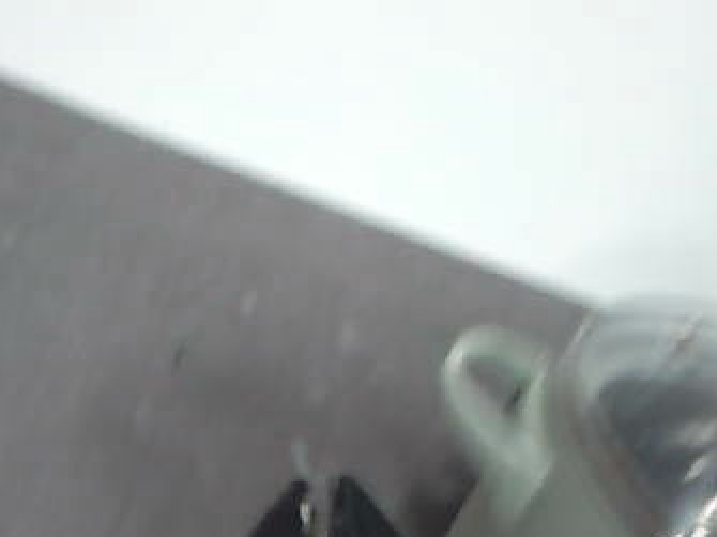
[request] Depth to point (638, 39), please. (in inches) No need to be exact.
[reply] roughly 28 in
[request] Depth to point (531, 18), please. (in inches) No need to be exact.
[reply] roughly 28 in
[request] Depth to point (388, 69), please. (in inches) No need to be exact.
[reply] roughly 29 in
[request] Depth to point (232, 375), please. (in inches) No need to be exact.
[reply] roughly 20 in
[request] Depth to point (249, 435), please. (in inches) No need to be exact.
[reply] roughly 18 in
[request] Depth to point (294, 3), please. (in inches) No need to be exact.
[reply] roughly 28 in
